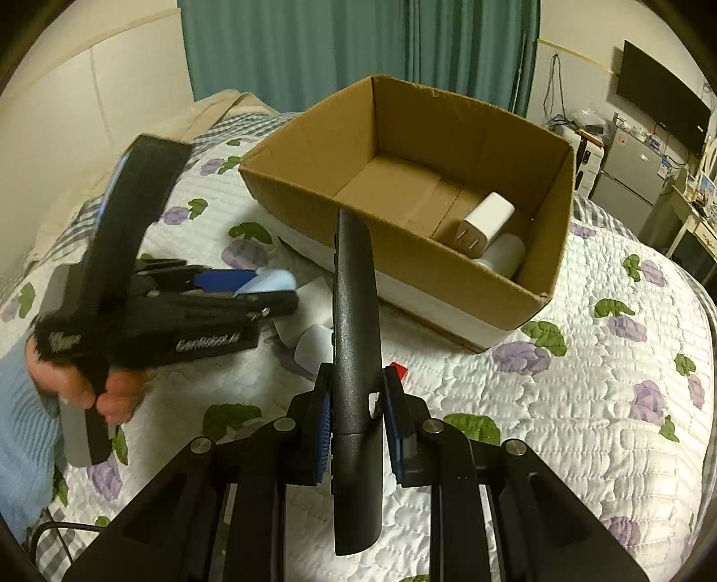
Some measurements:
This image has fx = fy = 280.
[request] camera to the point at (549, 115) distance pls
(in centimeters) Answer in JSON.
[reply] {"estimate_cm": 113.8}
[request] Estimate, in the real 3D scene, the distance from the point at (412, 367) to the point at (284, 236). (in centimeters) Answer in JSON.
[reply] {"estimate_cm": 14.6}
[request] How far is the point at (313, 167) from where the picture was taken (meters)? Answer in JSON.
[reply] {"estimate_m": 0.236}
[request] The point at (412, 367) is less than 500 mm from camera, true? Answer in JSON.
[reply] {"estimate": true}
